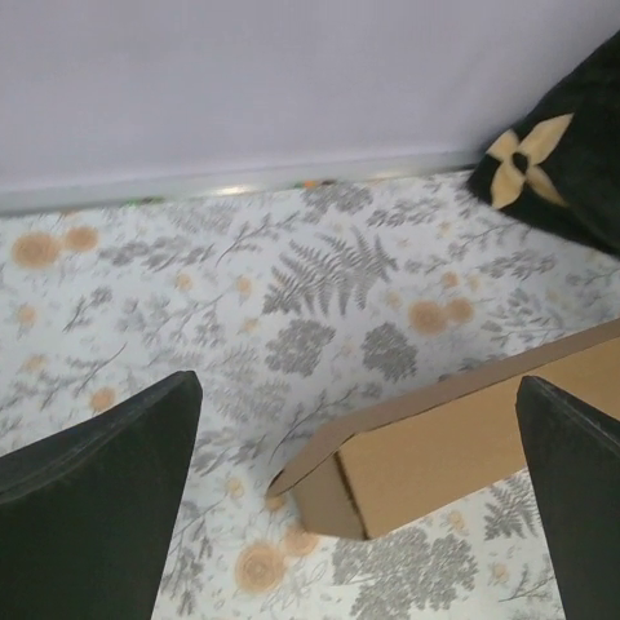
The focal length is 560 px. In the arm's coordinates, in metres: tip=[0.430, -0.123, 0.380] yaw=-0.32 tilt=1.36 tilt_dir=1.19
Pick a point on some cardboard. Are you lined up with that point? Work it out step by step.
Cardboard: at (406, 455)
Where the gripper would land if lowered straight down: (257, 534)
Offset right in the picture ~ 0.071 m
Offset up in the picture ~ 0.027 m
Picture right, in the arm's axes = (cos(yaw), sin(yaw)) = (cos(-0.32), sin(-0.32)) = (0.949, -0.315)
Picture up, in the arm's axes = (-sin(yaw), cos(yaw)) = (0.315, 0.949)
Move = offset right * picture right + offset up * picture up = 0.071 * (0.949, -0.315) + 0.027 * (0.315, 0.949) = (0.076, 0.003) m
Target = tip + move = (0.430, -0.123) + (0.076, 0.003) = (0.506, -0.120) m
Length of the move = sqrt(0.076**2 + 0.003**2) = 0.076 m
Lined up (within 0.02 m)? 0.076 >= 0.02, so no
